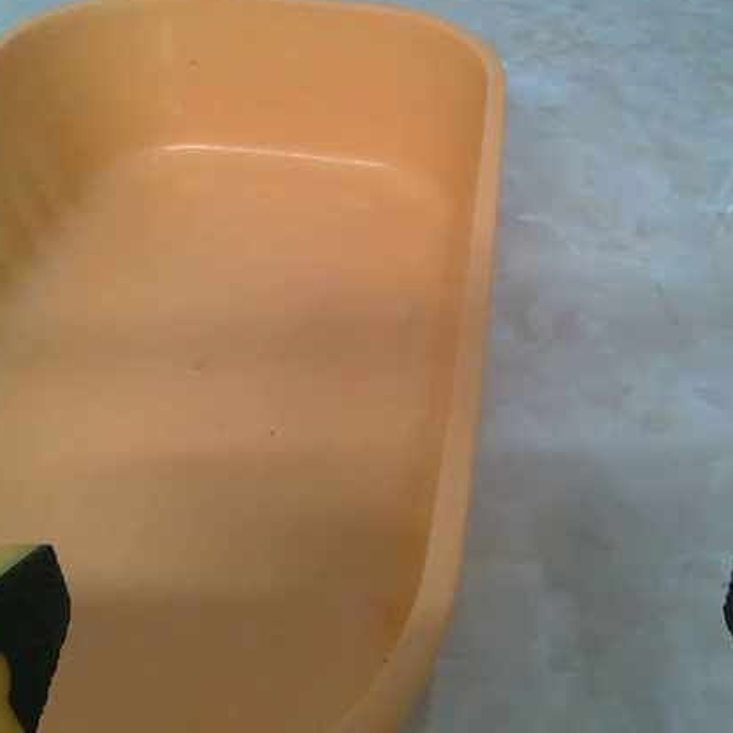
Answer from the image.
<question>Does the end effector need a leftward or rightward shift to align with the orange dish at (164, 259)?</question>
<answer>Left</answer>
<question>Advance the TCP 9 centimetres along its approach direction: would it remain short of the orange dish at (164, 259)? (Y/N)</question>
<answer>Y</answer>
